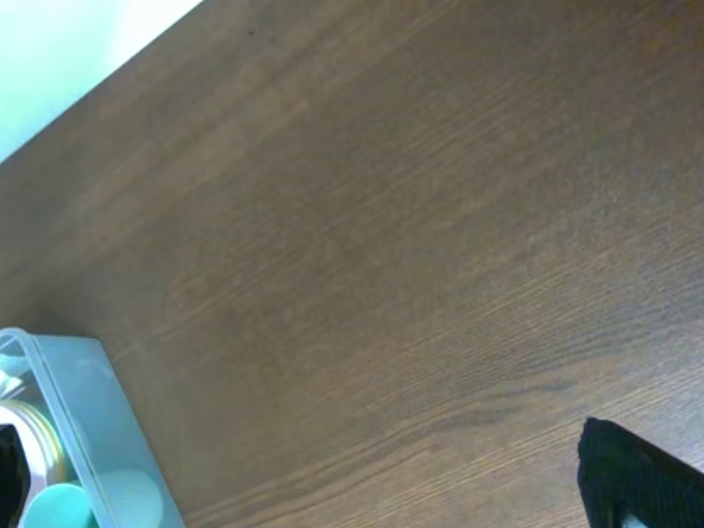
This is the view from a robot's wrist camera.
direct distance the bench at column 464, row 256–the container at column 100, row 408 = 30.7 cm
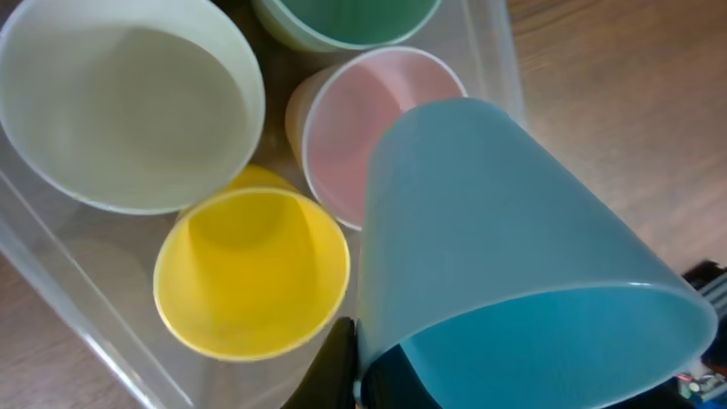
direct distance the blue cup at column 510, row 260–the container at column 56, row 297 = 24.5 cm
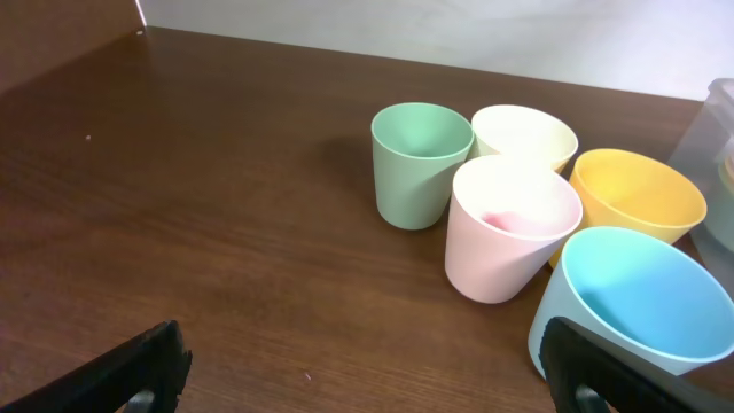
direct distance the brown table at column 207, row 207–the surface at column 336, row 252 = 12.6 cm
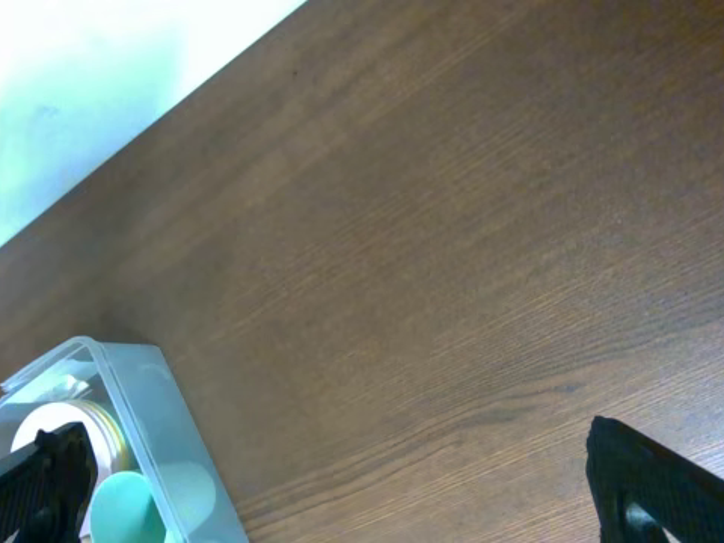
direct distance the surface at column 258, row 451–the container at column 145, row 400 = 11.1 cm
